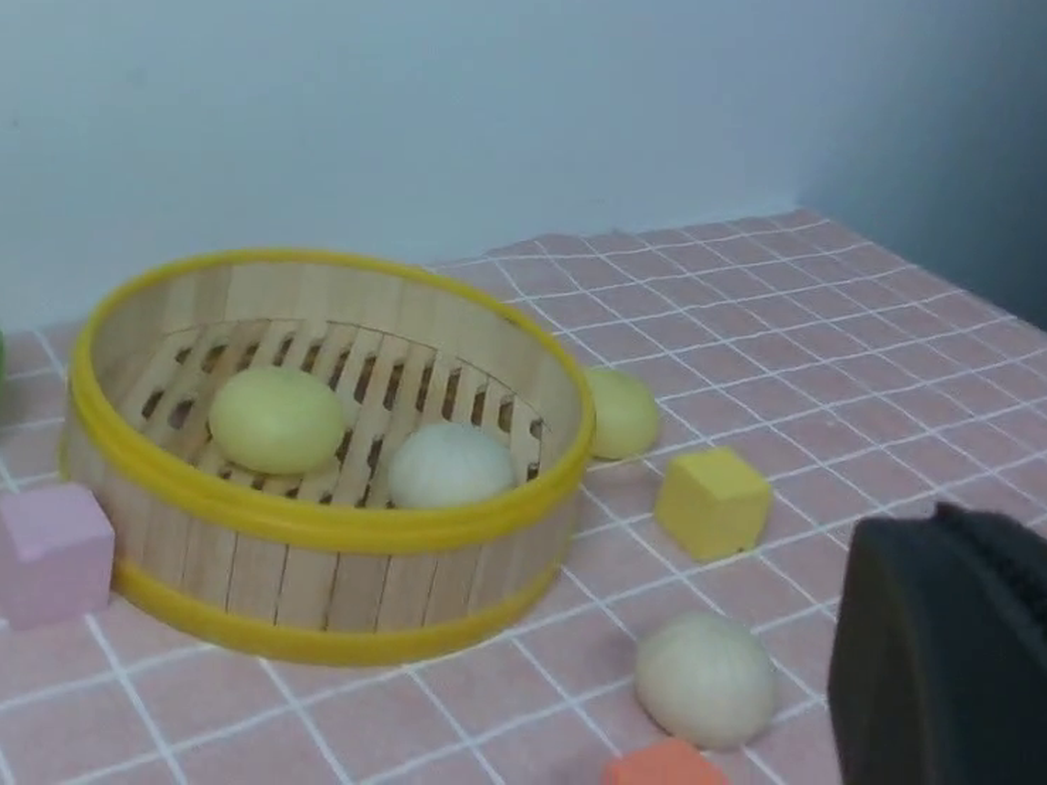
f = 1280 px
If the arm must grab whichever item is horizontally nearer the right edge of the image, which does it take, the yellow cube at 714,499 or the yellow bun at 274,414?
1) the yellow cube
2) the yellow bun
1
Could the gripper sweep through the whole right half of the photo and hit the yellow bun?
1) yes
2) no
2
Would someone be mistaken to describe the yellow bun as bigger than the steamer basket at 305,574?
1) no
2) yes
2
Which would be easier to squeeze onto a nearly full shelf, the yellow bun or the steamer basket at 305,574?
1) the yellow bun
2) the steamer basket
1
